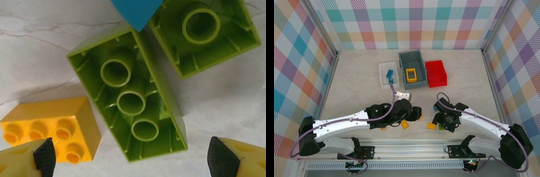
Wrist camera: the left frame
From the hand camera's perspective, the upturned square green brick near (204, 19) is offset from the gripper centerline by 51 mm up.
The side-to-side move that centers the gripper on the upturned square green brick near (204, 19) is 30 mm right.
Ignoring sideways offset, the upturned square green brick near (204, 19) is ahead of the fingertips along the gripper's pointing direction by 20 mm.
